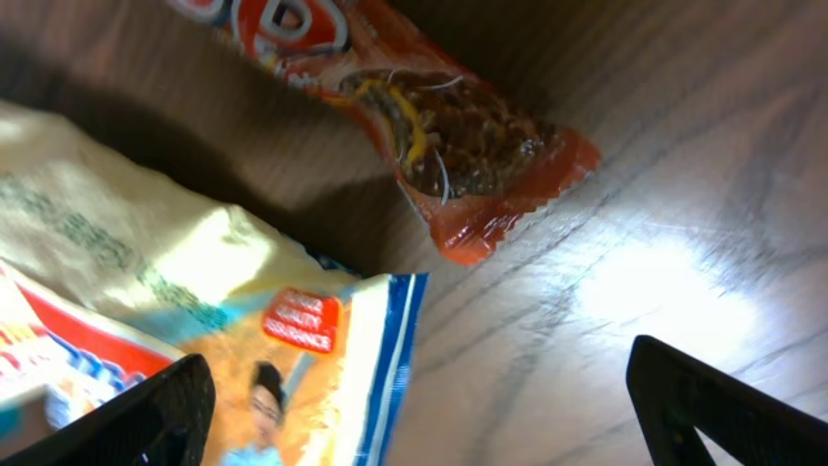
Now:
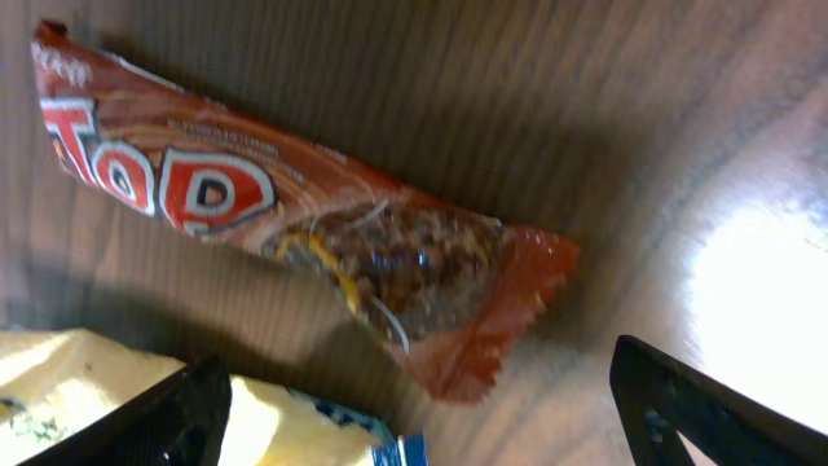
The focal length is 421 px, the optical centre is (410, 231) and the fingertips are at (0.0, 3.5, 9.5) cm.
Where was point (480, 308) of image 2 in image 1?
[512, 185]
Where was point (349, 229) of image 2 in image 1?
[429, 90]
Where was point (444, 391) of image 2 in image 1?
[452, 246]
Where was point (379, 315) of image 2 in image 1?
[434, 168]
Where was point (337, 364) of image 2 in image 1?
[333, 220]
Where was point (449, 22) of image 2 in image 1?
out of view
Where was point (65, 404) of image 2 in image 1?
[59, 184]
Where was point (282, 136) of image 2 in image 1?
out of view
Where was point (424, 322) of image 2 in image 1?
[468, 184]
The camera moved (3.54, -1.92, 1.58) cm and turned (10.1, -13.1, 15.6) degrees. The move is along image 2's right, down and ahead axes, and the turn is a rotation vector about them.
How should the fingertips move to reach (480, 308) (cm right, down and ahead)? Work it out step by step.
Same point in image 1: (512, 185)
Lens distortion: small
Without the rotation = (512, 185) rotated by (-10.1, 13.1, -15.6) degrees = (612, 217)
Parallax in x = 612 − 480 = 132 px
Pixels from centre = 612 − 410 = 202 px
Depth = (focal length × move right − pixels from centre × move ahead) / parallax = (421 × 3.54 − 202 × 1.58) / 132 = (1490.34 − 319.16) / 132 = 1171.18 / 132 = 8.9 cm
Right of the camera = (x − centre x) × depth / focal length = (480 − 410) × 8.9 / 421 = 1.5 cm
Down from the camera = (y − centre y) × depth / focal length = (308 − 231) × 8.9 / 421 = 1.6 cm
From the fingertips = (right, down, depth) − fingertips = (1.5, 1.6, 8.9) − (0.0, 3.5, 9.5) = (1.5, -1.9, -0.6) cm
Would closing now pinch that exact spot? no
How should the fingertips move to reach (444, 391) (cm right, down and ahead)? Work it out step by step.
Same point in image 1: (452, 246)
Lens distortion: small
Without the rotation = (452, 246) rotated by (-10.1, 13.1, -15.6) degrees = (568, 297)
Parallax in x = 568 − 444 = 124 px
Pixels from centre = 568 − 410 = 158 px
Depth = (focal length × move right − pixels from centre × move ahead) / parallax = (421 × 3.54 − 158 × 1.58) / 124 = (1490.34 − 249.64) / 124 = 1240.7 / 124 = 10.0 cm
Right of the camera = (x − centre x) × depth / focal length = (444 − 410) × 10.0 / 421 = 0.8 cm
Down from the camera = (y − centre y) × depth / focal length = (391 − 231) × 10.0 / 421 = 3.8 cm
From the fingertips = (right, down, depth) − fingertips = (0.8, 3.8, 10.0) − (0.0, 3.5, 9.5) = (0.8, 0.3, 0.5) cm
Would closing now pinch that exact spot? yes
